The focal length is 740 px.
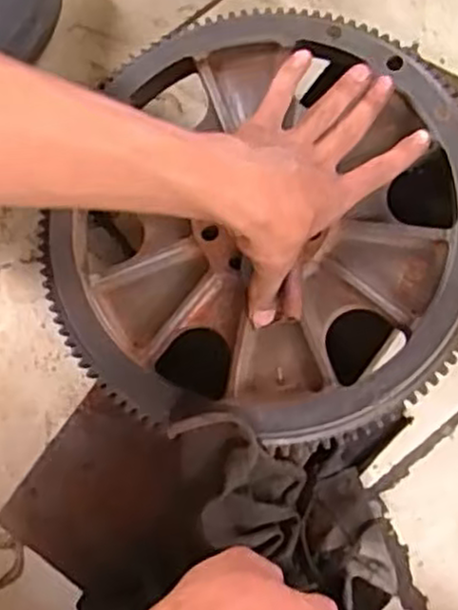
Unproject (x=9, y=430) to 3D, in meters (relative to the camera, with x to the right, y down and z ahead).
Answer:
(-0.176, 0.100, 0.611)

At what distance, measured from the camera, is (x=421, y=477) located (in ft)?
1.954

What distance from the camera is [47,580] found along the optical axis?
60.0cm

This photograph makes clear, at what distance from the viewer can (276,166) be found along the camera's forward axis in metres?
0.414

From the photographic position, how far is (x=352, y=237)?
508 mm

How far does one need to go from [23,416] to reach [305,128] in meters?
0.325

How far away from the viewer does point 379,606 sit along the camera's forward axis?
564 mm

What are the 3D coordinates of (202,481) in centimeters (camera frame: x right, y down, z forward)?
(-1.7, 11.5, 49.3)

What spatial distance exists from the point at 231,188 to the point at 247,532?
0.246 metres

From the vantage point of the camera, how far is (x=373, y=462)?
1.953 ft

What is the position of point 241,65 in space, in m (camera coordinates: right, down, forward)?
(0.010, -0.182, 0.556)

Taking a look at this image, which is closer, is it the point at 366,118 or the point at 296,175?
the point at 296,175

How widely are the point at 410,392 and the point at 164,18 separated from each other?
39.0 cm

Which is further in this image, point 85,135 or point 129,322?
point 129,322

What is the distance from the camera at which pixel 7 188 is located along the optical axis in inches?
12.59

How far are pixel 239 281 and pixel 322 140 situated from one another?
111mm

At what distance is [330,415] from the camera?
1.568 feet

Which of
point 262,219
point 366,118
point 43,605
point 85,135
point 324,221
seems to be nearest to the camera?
point 85,135

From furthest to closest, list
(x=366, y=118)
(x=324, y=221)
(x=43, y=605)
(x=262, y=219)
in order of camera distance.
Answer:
(x=43, y=605) > (x=366, y=118) > (x=324, y=221) > (x=262, y=219)

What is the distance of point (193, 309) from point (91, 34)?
29.2 cm

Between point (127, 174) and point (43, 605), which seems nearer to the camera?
point (127, 174)

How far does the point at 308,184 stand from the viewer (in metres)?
0.430

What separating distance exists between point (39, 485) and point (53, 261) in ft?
0.528
